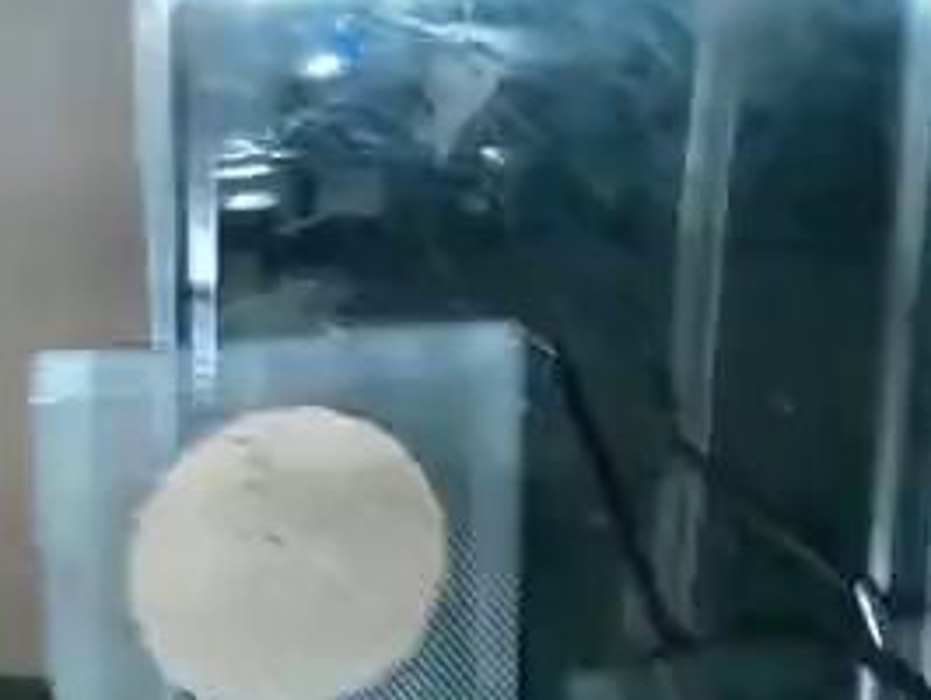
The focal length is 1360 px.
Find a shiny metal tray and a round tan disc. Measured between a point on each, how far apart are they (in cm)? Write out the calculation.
Shiny metal tray: at (645, 92), depth: about 34.3 cm
Round tan disc: at (288, 554), depth: about 34.6 cm
Offset in the image plane: about 14.8 cm
Depth offset = 34.6 - 34.3 = 0.3 cm
Straight-line distance = sqrt(offset in the image plane^2 + depth offset^2) = sqrt(14.8^2 + 0.3^2) = 14.8 cm
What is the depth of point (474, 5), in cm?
33.8
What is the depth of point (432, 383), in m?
0.352
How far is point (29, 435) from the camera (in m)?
0.356
